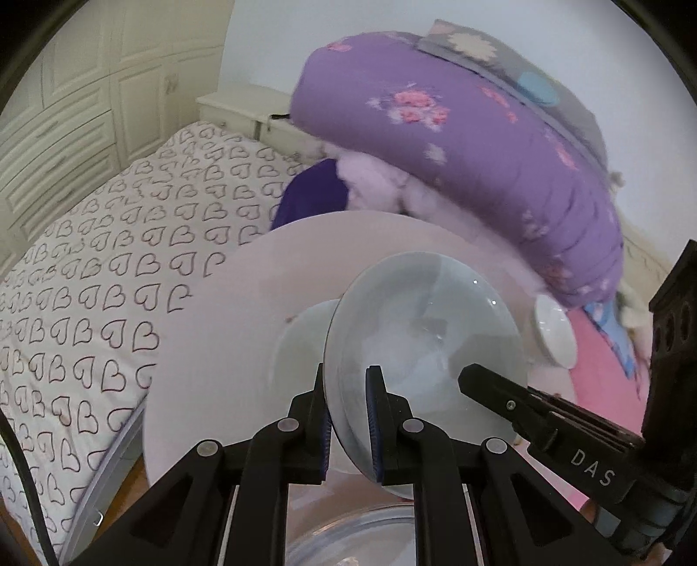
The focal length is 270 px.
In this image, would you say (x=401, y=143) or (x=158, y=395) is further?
(x=401, y=143)

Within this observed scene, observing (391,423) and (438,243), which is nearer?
(391,423)

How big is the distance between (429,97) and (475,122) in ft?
0.297

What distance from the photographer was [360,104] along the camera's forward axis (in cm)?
38.1

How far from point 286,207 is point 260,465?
1.827ft

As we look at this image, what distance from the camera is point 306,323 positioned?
278 mm

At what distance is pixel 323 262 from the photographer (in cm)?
33.0

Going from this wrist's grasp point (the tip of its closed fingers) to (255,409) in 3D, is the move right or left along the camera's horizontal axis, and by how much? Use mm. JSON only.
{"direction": "left", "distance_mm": 86}

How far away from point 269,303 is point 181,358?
110 mm

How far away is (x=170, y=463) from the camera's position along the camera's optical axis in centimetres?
16.0

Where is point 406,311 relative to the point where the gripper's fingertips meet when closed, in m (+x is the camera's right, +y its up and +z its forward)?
(0.033, 0.027, 0.032)

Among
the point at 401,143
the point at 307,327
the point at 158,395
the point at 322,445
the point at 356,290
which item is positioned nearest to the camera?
the point at 322,445

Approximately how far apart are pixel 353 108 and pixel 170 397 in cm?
48.9

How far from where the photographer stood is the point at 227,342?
0.791 feet

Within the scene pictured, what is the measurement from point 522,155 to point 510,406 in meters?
0.456

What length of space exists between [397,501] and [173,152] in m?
1.374

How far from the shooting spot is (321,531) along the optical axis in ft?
0.541

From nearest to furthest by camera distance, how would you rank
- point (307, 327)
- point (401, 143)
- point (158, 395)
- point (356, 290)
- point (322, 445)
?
point (322, 445)
point (356, 290)
point (158, 395)
point (307, 327)
point (401, 143)

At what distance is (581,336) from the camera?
0.701 metres

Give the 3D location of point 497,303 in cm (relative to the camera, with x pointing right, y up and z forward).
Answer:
(9.5, -0.2, 16.0)

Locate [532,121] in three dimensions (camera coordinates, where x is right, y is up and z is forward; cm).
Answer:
(39.1, 38.7, 39.4)

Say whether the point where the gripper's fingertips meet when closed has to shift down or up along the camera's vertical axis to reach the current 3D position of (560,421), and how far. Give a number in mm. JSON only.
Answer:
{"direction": "down", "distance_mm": 30}

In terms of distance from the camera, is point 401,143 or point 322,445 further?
point 401,143

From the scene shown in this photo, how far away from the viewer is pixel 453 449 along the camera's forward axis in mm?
64

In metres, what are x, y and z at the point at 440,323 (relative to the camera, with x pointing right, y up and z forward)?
(0.057, -0.015, 0.169)

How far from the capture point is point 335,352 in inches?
4.22

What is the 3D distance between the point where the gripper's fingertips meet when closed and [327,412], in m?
0.041
